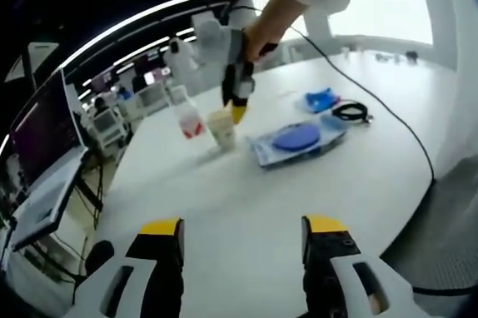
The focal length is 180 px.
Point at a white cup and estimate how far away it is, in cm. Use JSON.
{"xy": [219, 120], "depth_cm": 38.6}
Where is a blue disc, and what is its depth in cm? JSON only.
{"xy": [301, 136], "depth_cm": 36.2}
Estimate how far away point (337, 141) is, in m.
0.332
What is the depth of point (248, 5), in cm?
382.0
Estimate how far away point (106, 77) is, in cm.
253.2
